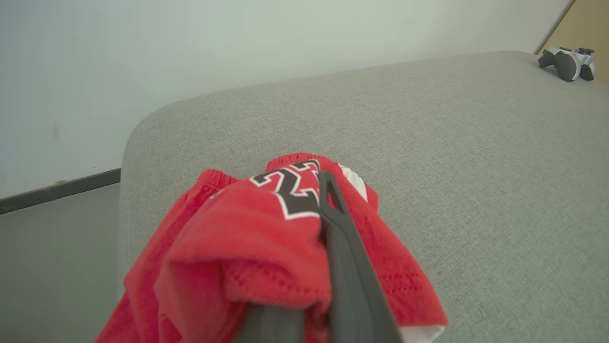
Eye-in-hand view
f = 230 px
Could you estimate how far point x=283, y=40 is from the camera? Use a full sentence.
Point x=283, y=40 lies at roughly 55.7 centimetres from the camera.

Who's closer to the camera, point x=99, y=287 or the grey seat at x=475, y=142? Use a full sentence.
Between the grey seat at x=475, y=142 and point x=99, y=287, the nearer to the camera turns out to be the grey seat at x=475, y=142.

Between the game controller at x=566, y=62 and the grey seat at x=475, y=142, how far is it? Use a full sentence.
The game controller at x=566, y=62 lies at a distance from the grey seat at x=475, y=142 of about 36.4 centimetres.

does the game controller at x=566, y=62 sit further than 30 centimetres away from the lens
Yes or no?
yes

